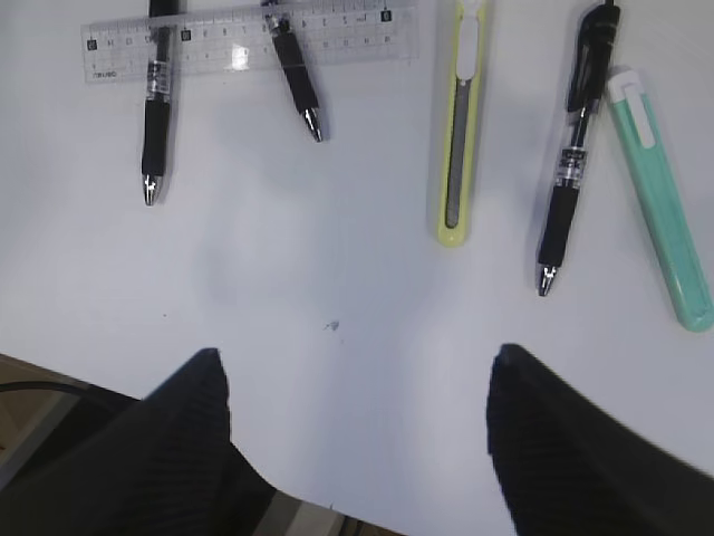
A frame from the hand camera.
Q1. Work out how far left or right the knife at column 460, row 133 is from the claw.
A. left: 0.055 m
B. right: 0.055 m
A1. B.

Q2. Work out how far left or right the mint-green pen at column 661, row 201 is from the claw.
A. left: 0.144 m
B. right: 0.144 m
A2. B.

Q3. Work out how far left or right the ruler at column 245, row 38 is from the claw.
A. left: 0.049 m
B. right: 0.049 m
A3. A.

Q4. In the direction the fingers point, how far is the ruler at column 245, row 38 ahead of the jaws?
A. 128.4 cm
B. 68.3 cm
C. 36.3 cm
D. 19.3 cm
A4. D.

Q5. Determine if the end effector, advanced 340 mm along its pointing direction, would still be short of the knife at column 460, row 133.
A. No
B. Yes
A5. A.

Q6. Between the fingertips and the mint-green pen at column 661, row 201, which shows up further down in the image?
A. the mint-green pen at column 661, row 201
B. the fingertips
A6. B.

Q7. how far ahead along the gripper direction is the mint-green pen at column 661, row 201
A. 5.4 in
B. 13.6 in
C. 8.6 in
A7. A.

